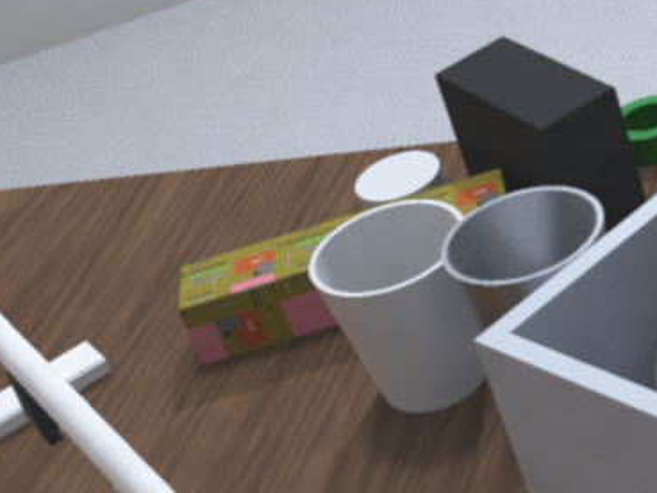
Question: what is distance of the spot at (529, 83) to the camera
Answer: Along the camera's viewing axis, the spot at (529, 83) is 102.3 cm out.

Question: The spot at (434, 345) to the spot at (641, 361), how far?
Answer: The segment joining the spot at (434, 345) and the spot at (641, 361) has a length of 13.0 cm.

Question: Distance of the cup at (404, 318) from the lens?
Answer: The camera is separated from the cup at (404, 318) by 90.4 cm.

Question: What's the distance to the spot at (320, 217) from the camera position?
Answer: The distance between the lens and the spot at (320, 217) is 115.5 cm.

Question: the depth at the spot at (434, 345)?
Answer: The distance between the camera and the spot at (434, 345) comes out to 91.8 cm.

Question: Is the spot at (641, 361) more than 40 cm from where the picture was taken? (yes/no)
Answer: Yes

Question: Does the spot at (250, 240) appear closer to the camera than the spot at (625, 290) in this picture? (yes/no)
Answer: No

